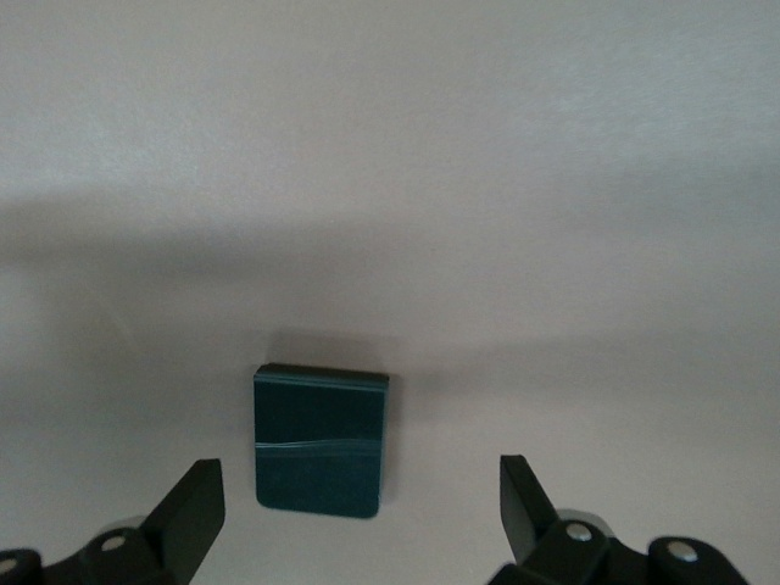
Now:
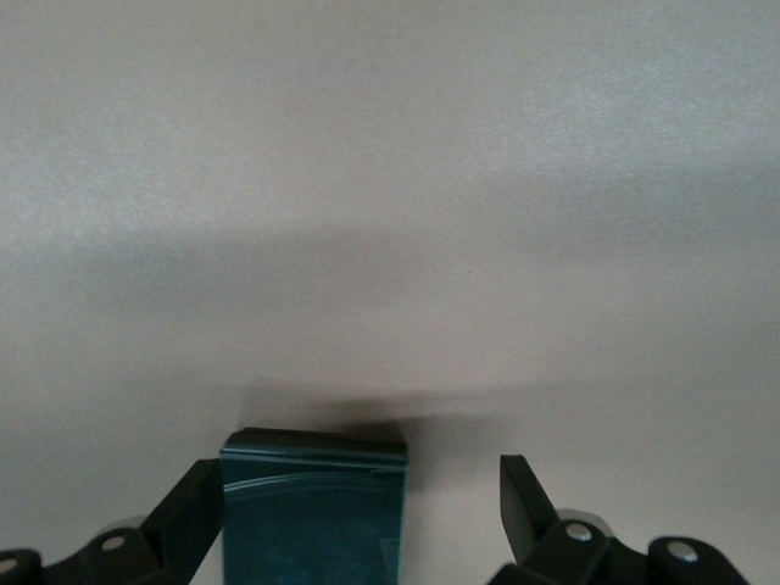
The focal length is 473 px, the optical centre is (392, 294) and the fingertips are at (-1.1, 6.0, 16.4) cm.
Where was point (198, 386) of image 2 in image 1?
[236, 331]
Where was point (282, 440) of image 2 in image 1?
[298, 371]
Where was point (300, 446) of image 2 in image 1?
[311, 375]
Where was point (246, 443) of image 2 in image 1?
[272, 372]
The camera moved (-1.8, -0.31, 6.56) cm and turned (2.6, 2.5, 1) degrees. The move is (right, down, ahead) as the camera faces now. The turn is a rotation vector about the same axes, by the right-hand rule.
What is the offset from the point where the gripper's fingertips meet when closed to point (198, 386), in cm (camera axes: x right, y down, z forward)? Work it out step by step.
Same point in image 1: (236, 331)
Lens distortion: small
With the camera's turn undone = (236, 331) rotated by (-2.6, -2.5, -1) degrees = (213, 356)
Parallax in y = 356 - 386 = -30 px
Pixels from centre = 356 - 294 = 62 px
Depth = (focal length * move down - pixels from centre * move ahead) / parallax = (473 * (-0.31) - 62 * 6.56) / (-30) = (-146.63 - 406.72) / (-30) = -553.35 / (-30) = 18.4 cm
Right of the camera = (x - centre x) * depth / focal length = (198 - 392) * 18.4 / 473 = -7.5 cm
Down from the camera = (y - centre y) * depth / focal length = (386 - 294) * 18.4 / 473 = 3.6 cm
Offset = (right, down, depth) - fingertips = (-7.5, 3.6, 18.4) - (-1.1, 6.0, 16.4) = (-6.4, -2.4, 2.0) cm
Would closing now pinch that exact spot? no
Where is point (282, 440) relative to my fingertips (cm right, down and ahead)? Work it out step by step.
Same point in image 1: (298, 371)
Lens distortion: small
With the camera's turn undone = (298, 371) rotated by (-2.6, -2.5, -1) degrees = (277, 396)
Parallax in y = 396 - 440 = -44 px
Pixels from centre = 396 - 294 = 102 px
Depth = (focal length * move down - pixels from centre * move ahead) / parallax = (473 * (-0.31) - 102 * 6.56) / (-44) = (-146.63 - 669.12) / (-44) = -815.75 / (-44) = 18.5 cm
Right of the camera = (x - centre x) * depth / focal length = (282 - 392) * 18.5 / 473 = -4.3 cm
Down from the camera = (y - centre y) * depth / focal length = (440 - 294) * 18.5 / 473 = 5.7 cm
Offset = (right, down, depth) - fingertips = (-4.3, 5.7, 18.5) - (-1.1, 6.0, 16.4) = (-3.2, -0.3, 2.1) cm
Would closing now pinch that exact spot? no
